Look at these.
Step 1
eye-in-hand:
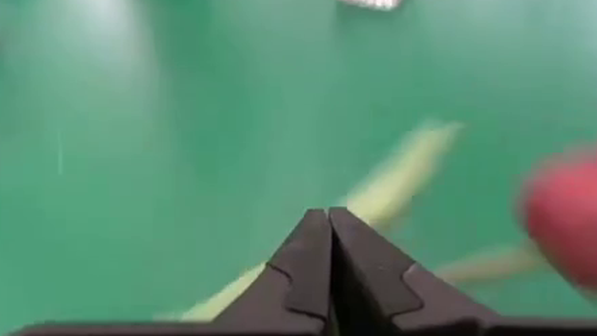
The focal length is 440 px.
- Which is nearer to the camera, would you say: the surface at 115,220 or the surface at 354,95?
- The surface at 115,220.
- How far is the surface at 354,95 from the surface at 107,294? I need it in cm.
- 14.7 centimeters.
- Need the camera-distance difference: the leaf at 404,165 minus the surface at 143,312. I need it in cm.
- 3.5 centimeters.
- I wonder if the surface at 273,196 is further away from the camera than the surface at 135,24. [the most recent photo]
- No.
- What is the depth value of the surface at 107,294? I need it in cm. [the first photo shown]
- 16.6 centimeters.
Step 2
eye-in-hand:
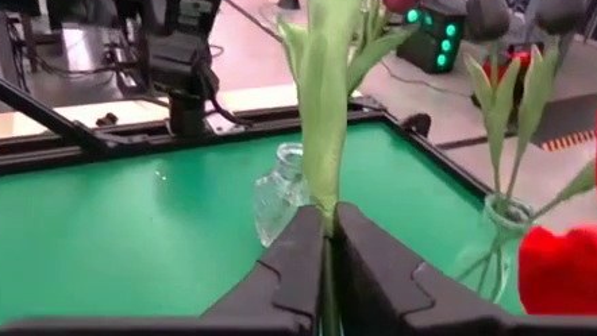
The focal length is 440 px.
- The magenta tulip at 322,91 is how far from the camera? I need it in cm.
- 11.8 centimeters.
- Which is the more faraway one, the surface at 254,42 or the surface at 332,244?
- The surface at 254,42.
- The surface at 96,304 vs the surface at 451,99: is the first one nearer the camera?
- Yes.
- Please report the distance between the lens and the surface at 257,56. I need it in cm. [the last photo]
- 328.5 centimeters.
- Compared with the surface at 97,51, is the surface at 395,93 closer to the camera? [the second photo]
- No.
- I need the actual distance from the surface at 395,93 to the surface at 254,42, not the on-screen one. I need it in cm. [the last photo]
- 124.4 centimeters.
